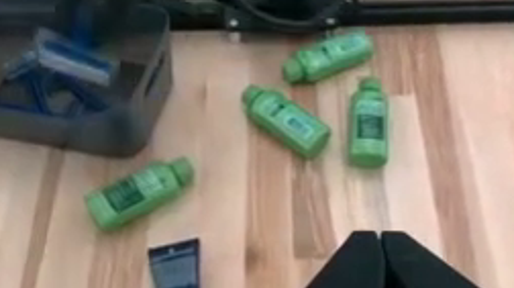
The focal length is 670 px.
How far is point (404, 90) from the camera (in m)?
0.71
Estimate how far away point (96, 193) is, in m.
0.59
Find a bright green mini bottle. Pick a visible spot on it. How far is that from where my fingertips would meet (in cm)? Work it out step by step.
Where the fingertips would meet: pixel (381, 256), depth ≈ 10.9 cm
Bright green mini bottle: pixel (345, 50), depth ≈ 70.8 cm
Forward = object depth - fingertip depth = 70.8 - 10.9 = 59.9 cm
Right of the fingertips ≈ 2.0 cm
Down from the fingertips ≈ -11.7 cm
Straight-line distance = √(forward² + right² + down²) = √(59.9² + 2.0² + (-11.7)²) = 61.1 cm
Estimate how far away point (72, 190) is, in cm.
62.2
